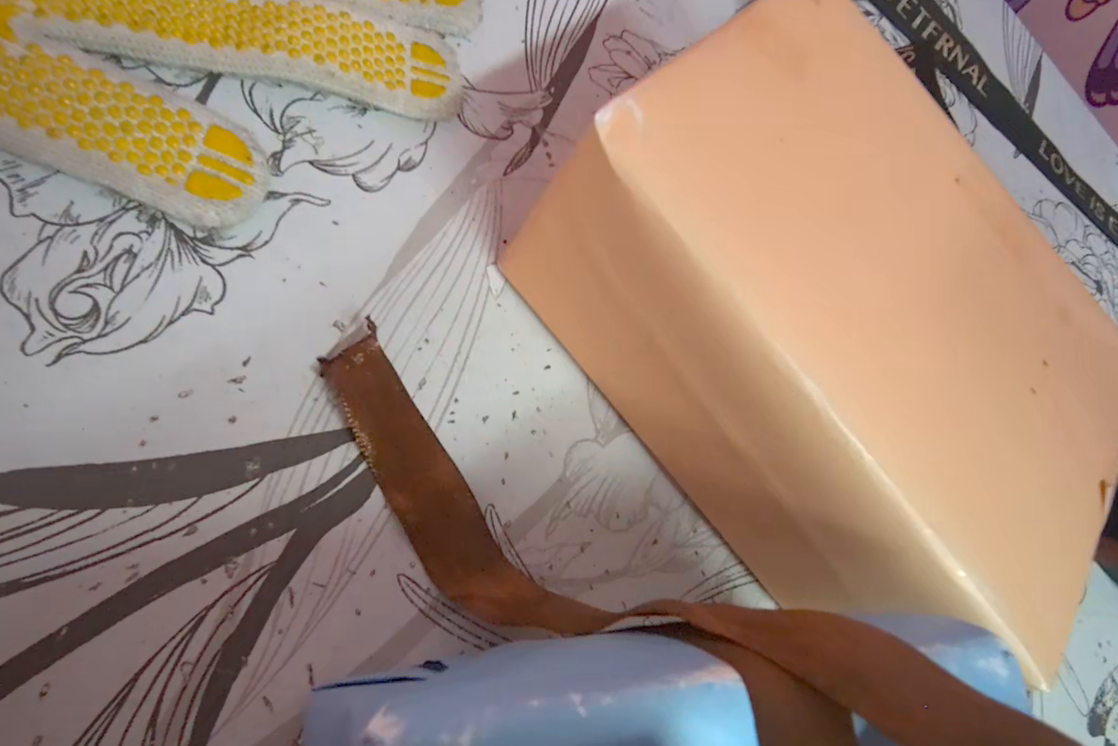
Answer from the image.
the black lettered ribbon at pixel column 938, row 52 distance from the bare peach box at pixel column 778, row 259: 0.284 m
